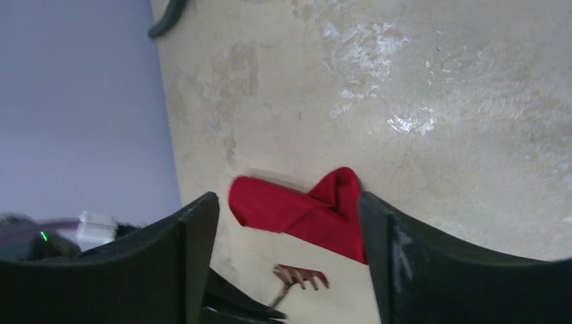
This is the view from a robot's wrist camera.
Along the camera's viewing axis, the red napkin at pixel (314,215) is 0.358m out.
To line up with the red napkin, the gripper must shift right.
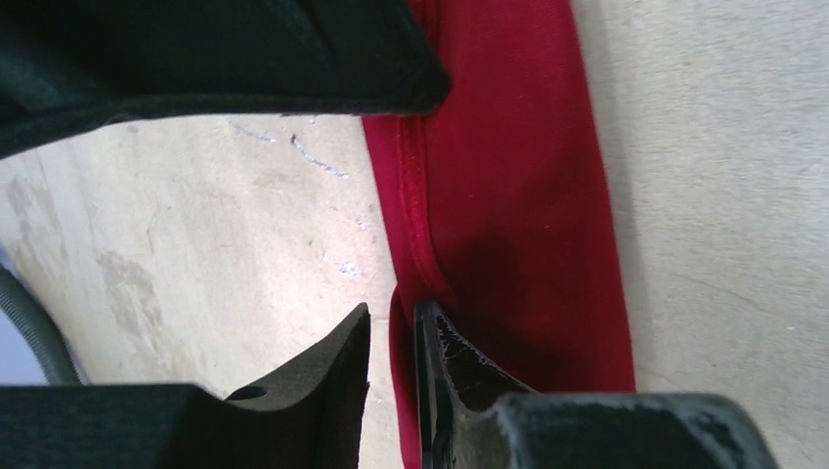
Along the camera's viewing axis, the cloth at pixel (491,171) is 0.124m out.
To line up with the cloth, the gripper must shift right.
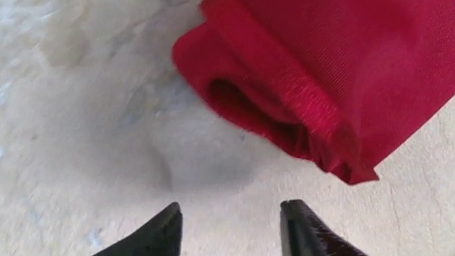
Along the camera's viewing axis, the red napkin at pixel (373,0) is 0.096m out.
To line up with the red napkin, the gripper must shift right.
